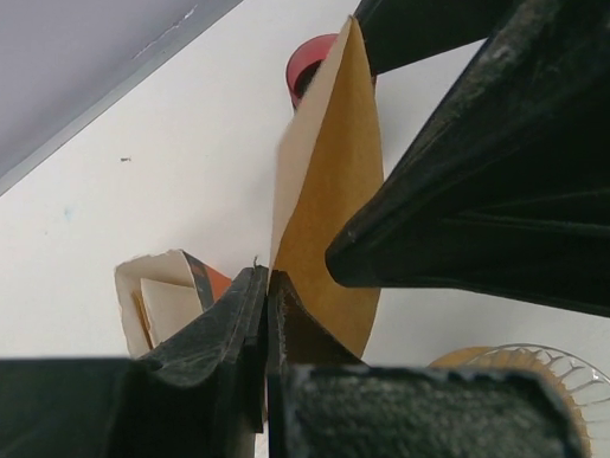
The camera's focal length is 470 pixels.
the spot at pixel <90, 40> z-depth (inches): 19
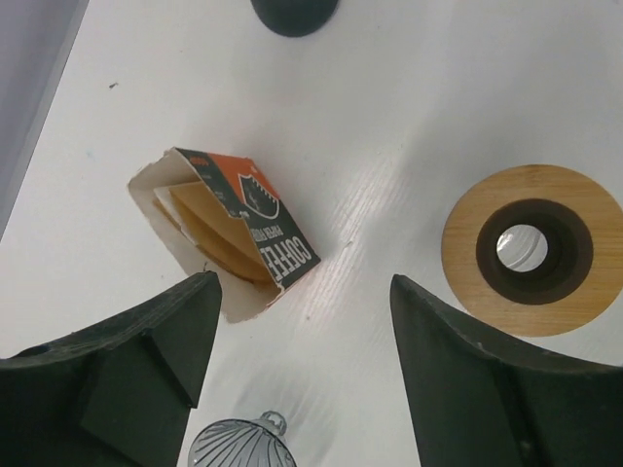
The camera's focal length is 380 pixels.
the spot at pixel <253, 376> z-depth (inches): 17
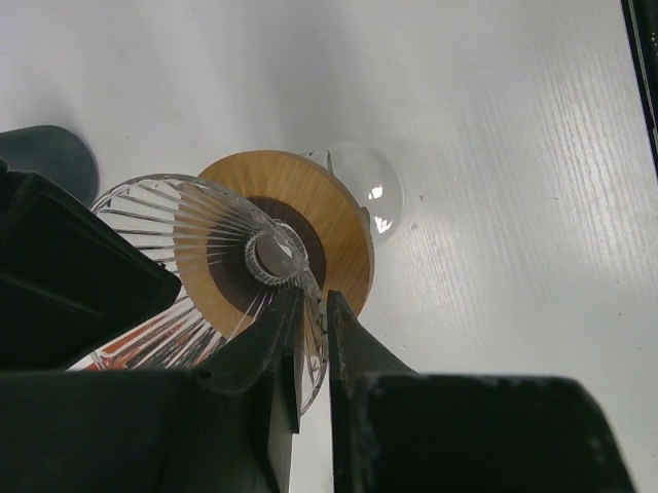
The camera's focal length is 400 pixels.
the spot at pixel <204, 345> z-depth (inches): 8
